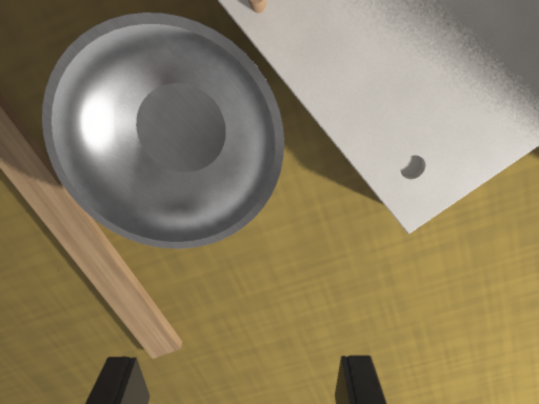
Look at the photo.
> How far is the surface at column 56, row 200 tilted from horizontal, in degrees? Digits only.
0
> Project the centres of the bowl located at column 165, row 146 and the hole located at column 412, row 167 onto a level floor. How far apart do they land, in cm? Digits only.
10.8
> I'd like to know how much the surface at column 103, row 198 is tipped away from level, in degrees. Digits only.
74
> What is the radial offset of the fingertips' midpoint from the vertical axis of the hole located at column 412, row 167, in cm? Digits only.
8.7
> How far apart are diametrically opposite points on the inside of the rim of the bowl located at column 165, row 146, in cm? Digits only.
9.3
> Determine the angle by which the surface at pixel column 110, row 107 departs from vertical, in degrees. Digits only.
54
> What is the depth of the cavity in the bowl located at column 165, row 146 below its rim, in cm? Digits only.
3.1
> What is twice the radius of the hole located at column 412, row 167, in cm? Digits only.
1.1
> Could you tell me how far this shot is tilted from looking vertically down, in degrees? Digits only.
24
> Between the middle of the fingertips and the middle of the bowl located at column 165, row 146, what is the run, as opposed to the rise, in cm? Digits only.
6.6
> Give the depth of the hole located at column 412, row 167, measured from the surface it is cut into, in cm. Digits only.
0.4
